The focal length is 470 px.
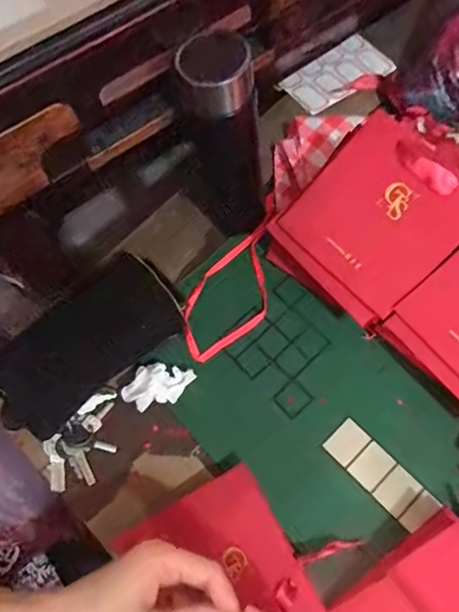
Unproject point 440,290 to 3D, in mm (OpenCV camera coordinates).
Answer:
(191, -13, 428)

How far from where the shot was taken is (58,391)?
0.466m

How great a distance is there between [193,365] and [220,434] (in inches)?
2.96

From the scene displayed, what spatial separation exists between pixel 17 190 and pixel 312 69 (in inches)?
17.19

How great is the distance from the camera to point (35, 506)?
747mm

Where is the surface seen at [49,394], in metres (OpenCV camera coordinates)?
(-0.178, 0.088, 0.465)

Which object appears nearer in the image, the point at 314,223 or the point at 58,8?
the point at 58,8

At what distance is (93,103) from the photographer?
0.373 m

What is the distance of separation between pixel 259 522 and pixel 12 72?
0.395 metres

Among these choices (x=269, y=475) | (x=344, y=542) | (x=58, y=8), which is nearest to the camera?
(x=58, y=8)

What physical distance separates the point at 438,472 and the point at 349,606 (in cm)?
14.3

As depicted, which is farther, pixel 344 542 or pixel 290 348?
pixel 290 348

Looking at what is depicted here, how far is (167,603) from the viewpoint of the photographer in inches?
12.48

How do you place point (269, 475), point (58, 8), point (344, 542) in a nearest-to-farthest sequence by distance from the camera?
point (58, 8), point (344, 542), point (269, 475)

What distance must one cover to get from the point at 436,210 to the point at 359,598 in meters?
0.342

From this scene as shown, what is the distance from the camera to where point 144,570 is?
0.325 meters

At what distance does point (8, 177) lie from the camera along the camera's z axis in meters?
0.371

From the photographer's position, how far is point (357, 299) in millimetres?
457

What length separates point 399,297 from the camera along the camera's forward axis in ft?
1.446

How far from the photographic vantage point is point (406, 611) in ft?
1.204

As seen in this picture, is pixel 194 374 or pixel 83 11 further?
pixel 194 374

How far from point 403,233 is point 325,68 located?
31.5 centimetres

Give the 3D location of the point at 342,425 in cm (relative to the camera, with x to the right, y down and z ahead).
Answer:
(11.1, 11.8, 45.8)
